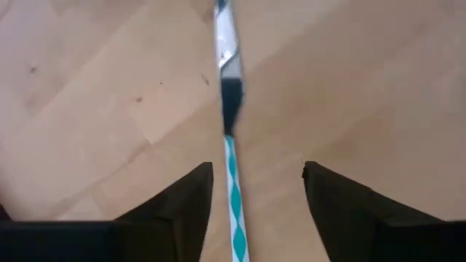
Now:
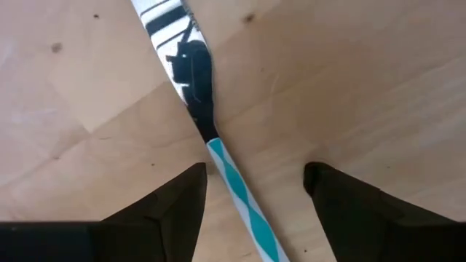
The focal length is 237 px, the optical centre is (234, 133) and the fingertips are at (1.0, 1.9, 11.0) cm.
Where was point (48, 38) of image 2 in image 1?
[135, 92]
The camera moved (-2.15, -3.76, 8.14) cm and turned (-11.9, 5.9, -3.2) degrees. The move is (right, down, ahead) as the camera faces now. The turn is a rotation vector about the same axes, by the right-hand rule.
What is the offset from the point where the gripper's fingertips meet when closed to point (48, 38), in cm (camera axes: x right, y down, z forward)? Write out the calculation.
Match in image 1: (135, 92)
Lens distortion: small
Without the rotation = (135, 92) rotated by (11.9, -5.9, 3.2) degrees = (101, 28)
Shift in x = 101 - 48 = 53 px
Pixels from centre = 101 - 234 = -133 px
Depth = (focal length × move right - pixels from centre × move ahead) / shift = (237 × (-2.15) - (-133) × 8.14) / 53 = (-509.55 - (-1082.62)) / 53 = 573.07 / 53 = 10.8 cm
Right of the camera = (x - centre x) × depth / focal length = (48 - 234) × 10.8 / 237 = -8.5 cm
Down from the camera = (y - centre y) × depth / focal length = (38 - 133) × 10.8 / 237 = -4.3 cm
Offset = (right, down, depth) - fingertips = (-8.5, -4.3, 10.8) - (1.0, 1.9, 11.0) = (-9.5, -6.2, -0.2) cm
Between the fingers? no
